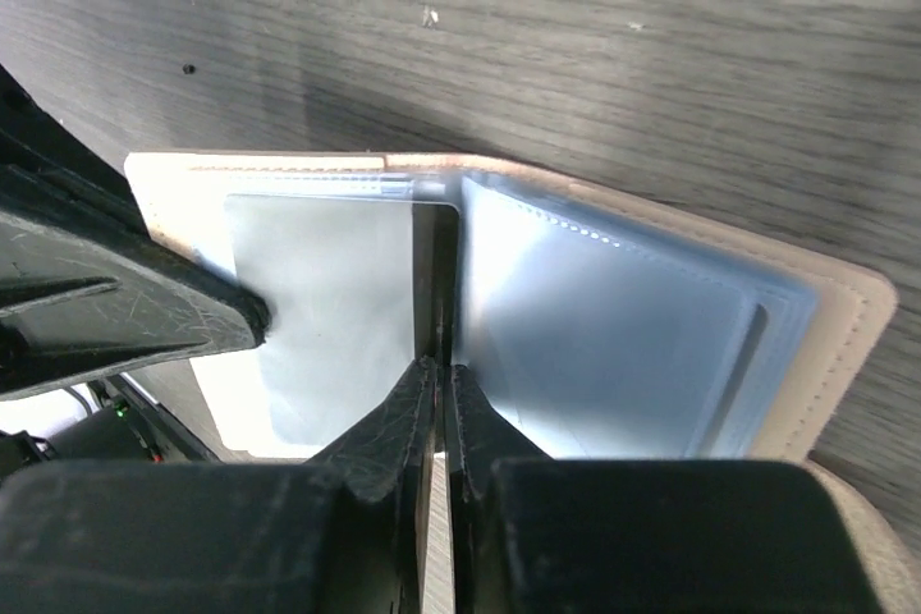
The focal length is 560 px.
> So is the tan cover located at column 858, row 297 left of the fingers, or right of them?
right
